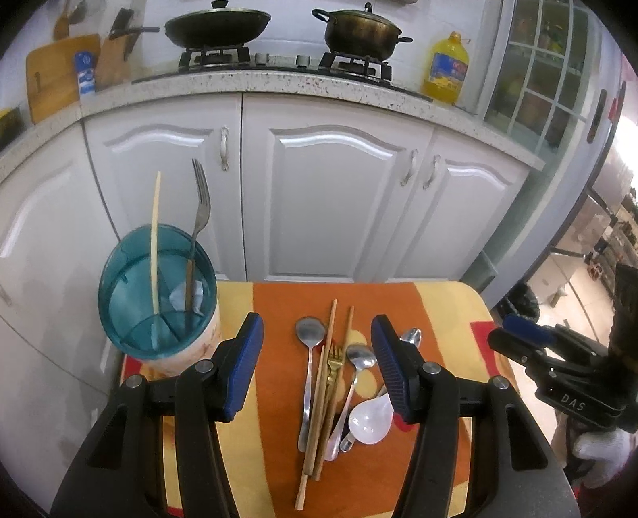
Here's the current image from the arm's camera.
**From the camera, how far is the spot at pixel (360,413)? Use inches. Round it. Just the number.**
9

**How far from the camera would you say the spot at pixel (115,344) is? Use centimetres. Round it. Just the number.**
14

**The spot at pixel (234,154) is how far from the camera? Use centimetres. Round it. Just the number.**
51

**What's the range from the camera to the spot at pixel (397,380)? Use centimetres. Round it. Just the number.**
8

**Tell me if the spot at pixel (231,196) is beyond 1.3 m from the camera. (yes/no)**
No

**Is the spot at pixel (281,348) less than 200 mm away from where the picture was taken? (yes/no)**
No

